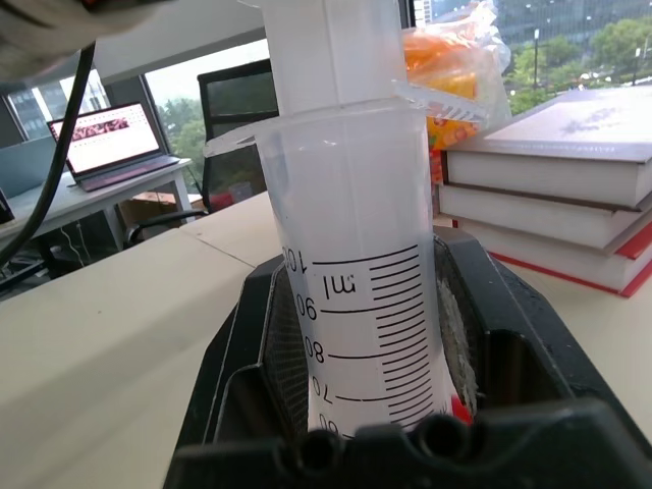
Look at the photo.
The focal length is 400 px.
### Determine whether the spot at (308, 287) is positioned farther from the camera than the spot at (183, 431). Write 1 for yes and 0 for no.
1

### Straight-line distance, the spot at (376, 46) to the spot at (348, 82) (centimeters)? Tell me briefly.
Just about 0.8 cm.

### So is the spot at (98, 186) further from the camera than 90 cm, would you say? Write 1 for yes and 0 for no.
1

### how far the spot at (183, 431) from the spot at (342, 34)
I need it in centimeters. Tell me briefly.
Around 7.1 cm, point to point.

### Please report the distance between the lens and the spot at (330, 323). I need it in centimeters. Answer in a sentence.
Its depth is about 8.3 cm.

